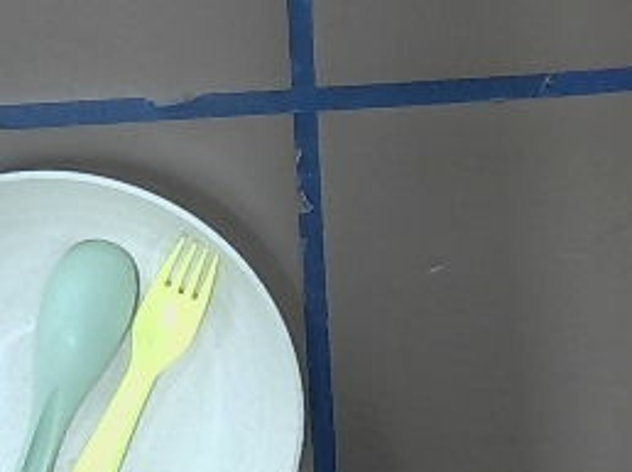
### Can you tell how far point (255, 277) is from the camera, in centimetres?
47.8 cm

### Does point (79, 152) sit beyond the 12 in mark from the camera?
Yes

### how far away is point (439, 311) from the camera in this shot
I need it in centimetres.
48.0 cm

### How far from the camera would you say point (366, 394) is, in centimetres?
48.5 cm

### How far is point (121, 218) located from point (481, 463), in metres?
0.184 m

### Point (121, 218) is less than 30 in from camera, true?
Yes

